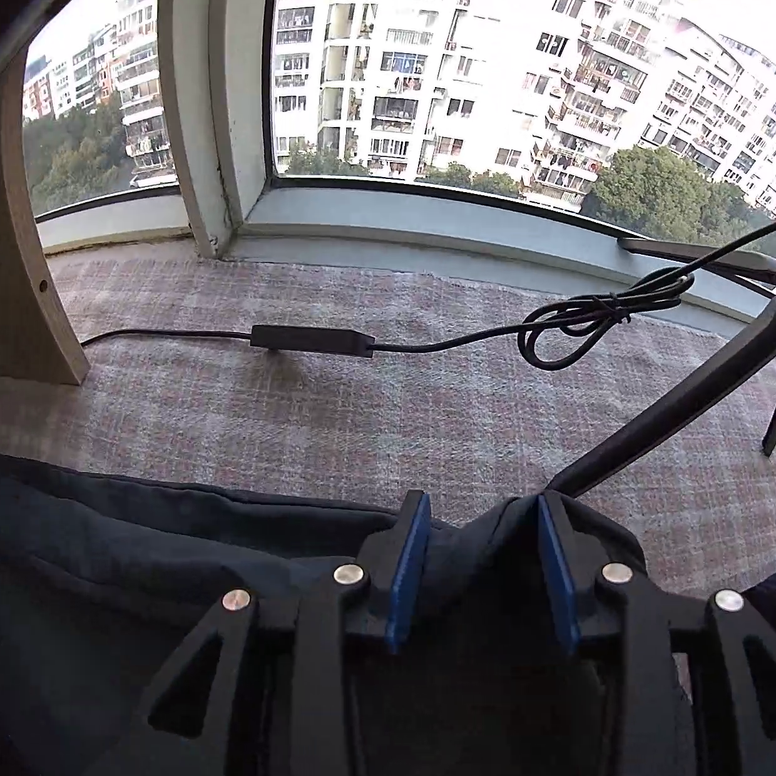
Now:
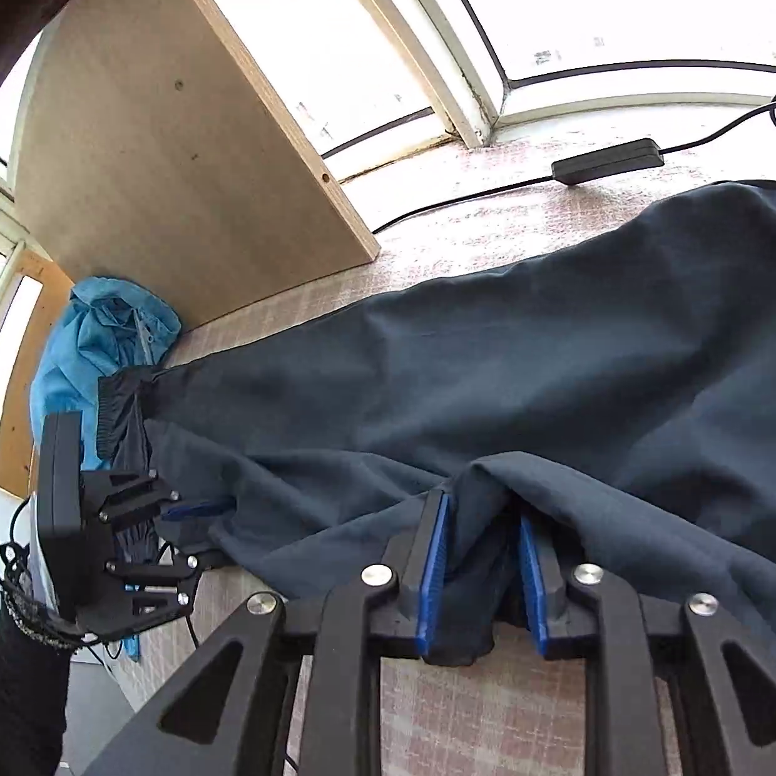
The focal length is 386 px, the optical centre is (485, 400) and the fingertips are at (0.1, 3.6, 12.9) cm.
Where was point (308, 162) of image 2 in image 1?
[30, 272]
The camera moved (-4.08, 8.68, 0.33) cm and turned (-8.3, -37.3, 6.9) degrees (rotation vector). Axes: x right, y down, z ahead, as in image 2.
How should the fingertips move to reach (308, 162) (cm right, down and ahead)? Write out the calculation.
In image 1: (30, 272)
Lens distortion: too large to triangulate
Estimated depth: about 19.4 cm
Right of the camera: about -11.4 cm
Down from the camera: about -15.3 cm
From the fingertips = (right, down, depth) - fingertips = (-11.4, -15.3, 19.4) - (0.1, 3.6, 12.9) = (-11.5, -18.9, 6.5) cm
Between the fingers? no
